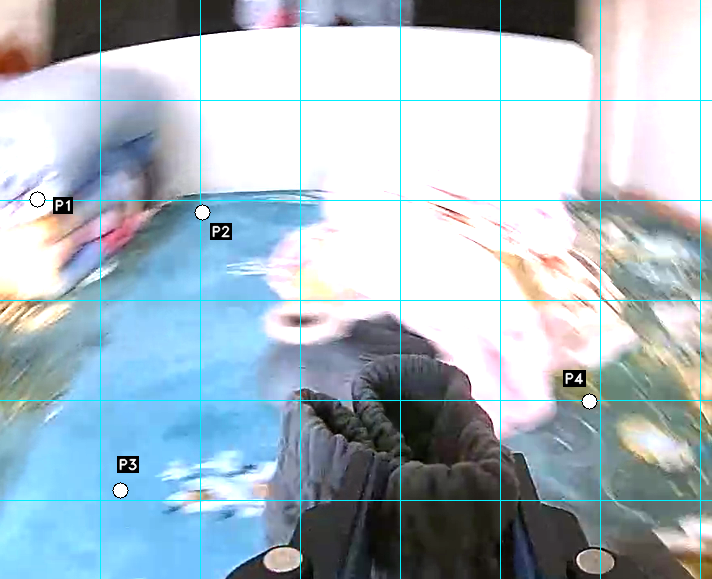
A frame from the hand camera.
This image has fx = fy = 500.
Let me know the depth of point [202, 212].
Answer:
1.34 m or so.
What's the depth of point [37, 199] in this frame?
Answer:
Looks like 0.77 m.
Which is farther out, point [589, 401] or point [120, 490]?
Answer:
Point [589, 401] is the more distant one.
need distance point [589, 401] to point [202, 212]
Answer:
It's about 1.13 m.
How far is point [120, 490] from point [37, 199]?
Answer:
I get 0.60 m.
